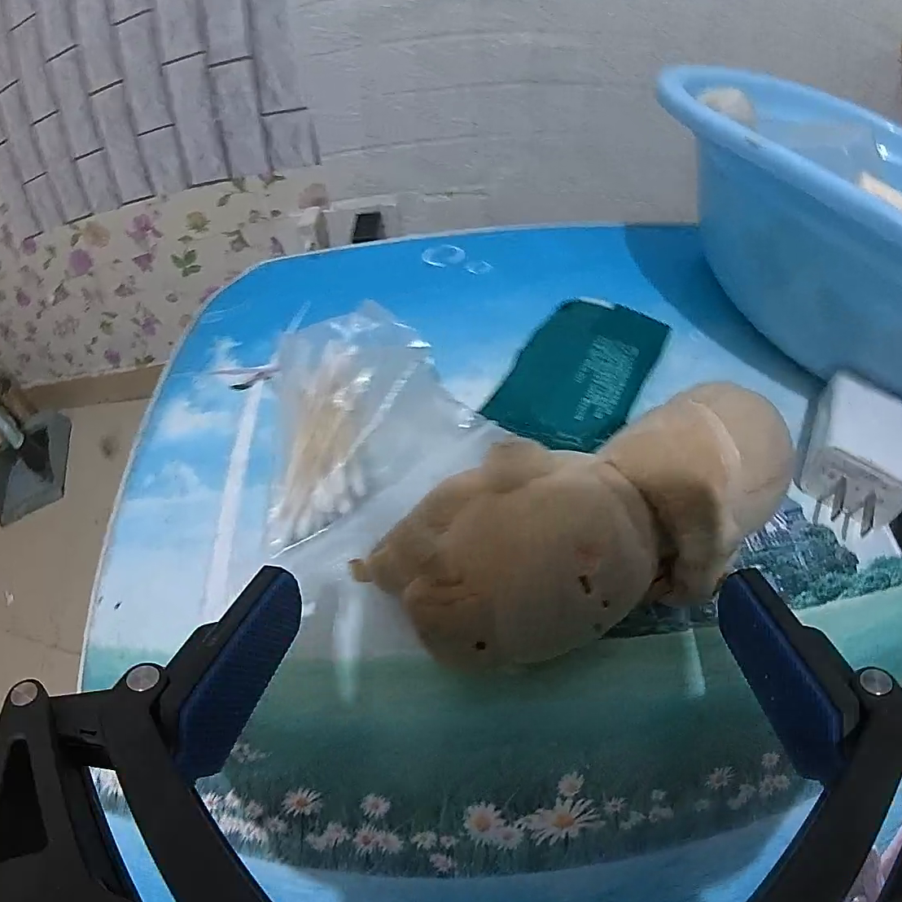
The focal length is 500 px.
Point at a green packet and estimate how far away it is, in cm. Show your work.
Location: (584, 377)
Opposite edges: (524, 344), (634, 402)
Size in the image = √((634 − 524)² + (402 − 344)²) = 124 px
Physical size ≈ 4.6 cm
Depth = focal length × physical size ÷ size in the image = 500 × 4.6 ÷ 124 = 18.5 cm
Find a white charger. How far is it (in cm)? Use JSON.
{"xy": [862, 442], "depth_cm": 13.4}
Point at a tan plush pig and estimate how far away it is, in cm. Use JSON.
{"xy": [575, 515], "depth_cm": 10.0}
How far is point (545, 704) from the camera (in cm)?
11.5
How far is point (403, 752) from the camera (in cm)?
10.6
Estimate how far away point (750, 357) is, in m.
0.195
